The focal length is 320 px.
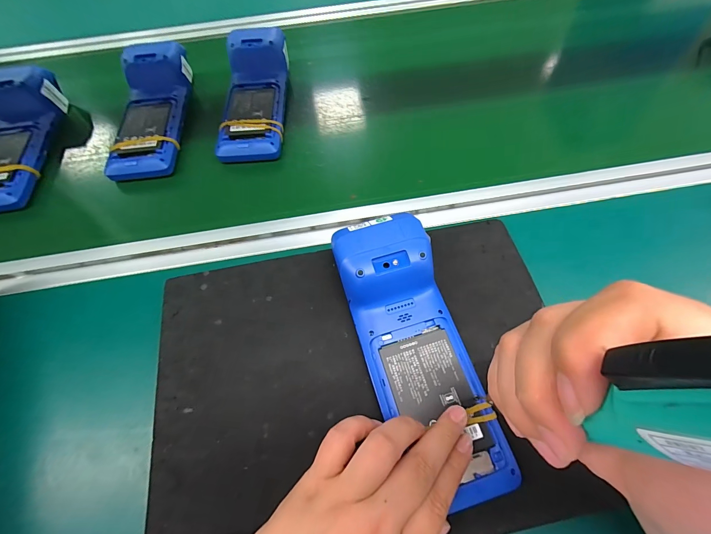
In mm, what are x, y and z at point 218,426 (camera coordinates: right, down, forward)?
(-110, 128, 253)

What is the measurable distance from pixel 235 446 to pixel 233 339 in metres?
0.084

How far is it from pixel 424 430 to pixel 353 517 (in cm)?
6.6

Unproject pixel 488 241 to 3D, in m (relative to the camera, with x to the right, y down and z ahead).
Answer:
(0.136, -0.026, 0.322)

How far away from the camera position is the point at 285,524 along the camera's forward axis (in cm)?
18.8

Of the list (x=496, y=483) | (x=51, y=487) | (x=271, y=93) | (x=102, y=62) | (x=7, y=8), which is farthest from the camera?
(x=7, y=8)

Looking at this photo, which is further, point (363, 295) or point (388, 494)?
point (363, 295)

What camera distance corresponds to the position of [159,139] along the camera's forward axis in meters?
0.404

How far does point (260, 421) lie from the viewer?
25.5cm

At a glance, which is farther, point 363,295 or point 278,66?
point 278,66

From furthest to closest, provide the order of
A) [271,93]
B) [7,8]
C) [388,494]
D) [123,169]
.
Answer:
[7,8], [271,93], [123,169], [388,494]

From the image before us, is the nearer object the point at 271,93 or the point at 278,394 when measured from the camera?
the point at 278,394

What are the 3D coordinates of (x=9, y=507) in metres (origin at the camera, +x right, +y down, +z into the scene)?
(-0.265, 0.184, 0.242)

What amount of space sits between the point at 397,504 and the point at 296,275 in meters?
0.199

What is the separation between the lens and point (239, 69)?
1.483 ft

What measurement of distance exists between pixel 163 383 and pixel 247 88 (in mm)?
393

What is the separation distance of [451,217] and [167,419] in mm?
333

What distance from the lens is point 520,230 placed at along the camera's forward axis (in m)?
0.343

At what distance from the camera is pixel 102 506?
24.2 cm

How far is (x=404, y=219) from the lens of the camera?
276mm

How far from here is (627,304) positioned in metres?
0.098

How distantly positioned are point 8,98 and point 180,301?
43.6cm

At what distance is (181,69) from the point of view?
0.456m
